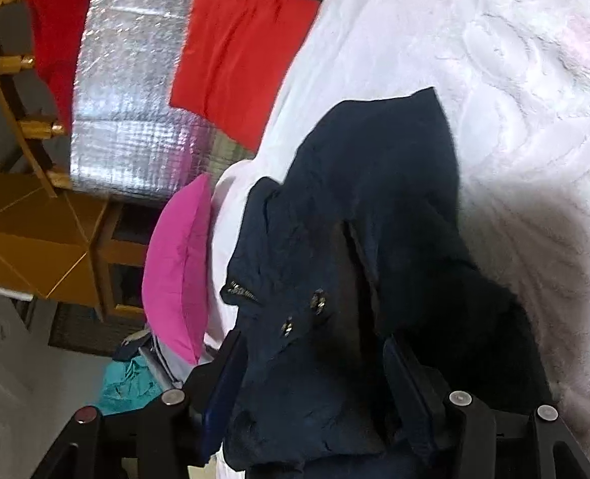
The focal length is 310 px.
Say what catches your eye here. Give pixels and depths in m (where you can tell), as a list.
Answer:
- jacket [381,177]: 0.160 m
- silver foil panel [133,51]: 0.683 m
- textured bedspread [559,76]

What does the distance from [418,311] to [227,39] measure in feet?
2.45

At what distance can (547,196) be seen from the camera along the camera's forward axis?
0.10 m

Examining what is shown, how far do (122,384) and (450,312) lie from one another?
1173 mm

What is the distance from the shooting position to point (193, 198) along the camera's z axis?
0.59 metres

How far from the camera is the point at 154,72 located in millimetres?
751

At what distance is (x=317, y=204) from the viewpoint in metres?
0.25

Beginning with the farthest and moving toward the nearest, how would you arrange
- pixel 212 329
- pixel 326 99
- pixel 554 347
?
pixel 212 329 > pixel 326 99 > pixel 554 347

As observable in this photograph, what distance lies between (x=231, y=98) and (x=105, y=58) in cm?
44.3

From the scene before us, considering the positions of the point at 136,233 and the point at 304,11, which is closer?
the point at 304,11

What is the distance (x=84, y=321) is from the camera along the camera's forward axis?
3.91m

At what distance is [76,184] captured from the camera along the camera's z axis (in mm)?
924

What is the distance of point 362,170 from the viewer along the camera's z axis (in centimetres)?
17.8

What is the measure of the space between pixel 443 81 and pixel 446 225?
11.8 centimetres

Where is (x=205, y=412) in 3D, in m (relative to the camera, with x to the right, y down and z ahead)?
(-0.025, 0.046, 0.072)

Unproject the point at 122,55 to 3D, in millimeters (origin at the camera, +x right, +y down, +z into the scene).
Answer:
(-502, -535, 679)

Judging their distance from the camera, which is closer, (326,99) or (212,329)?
(326,99)

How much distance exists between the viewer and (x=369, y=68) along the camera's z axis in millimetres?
261
